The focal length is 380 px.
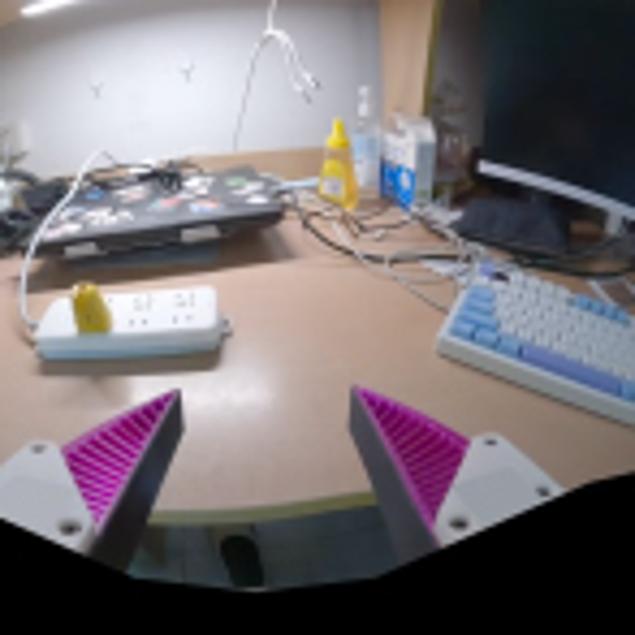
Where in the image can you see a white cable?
(45, 222)

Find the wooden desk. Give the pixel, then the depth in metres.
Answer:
(248, 373), 0.308 metres

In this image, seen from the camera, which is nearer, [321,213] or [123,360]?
[123,360]

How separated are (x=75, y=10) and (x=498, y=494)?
3.285ft

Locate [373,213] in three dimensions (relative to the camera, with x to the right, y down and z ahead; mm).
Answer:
(97, -169, 611)

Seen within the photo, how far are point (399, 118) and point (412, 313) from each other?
41.3 cm

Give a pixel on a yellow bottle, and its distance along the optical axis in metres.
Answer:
(339, 170), 0.576 metres

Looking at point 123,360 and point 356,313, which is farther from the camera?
point 356,313

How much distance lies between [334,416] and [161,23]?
83.9 centimetres

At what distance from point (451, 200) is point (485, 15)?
0.352 m

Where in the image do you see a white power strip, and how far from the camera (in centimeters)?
(153,317), 31.5 centimeters

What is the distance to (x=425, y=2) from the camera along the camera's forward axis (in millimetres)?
419

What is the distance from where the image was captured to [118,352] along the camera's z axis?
0.991 ft

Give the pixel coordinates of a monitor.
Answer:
(593,92)

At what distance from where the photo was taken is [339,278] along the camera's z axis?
0.435 metres

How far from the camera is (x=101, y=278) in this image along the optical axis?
418 mm

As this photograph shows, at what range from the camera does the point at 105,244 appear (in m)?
0.403

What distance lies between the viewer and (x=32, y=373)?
0.274 meters

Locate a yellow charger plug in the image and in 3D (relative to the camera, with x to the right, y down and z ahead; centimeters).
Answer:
(88, 313), at (-19.1, 0.3, 27.9)

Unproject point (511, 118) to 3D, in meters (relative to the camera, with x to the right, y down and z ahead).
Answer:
(0.294, -0.262, 0.434)

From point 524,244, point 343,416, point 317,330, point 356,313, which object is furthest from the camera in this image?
point 524,244

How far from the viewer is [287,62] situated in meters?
0.713

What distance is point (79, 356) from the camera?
0.295 meters
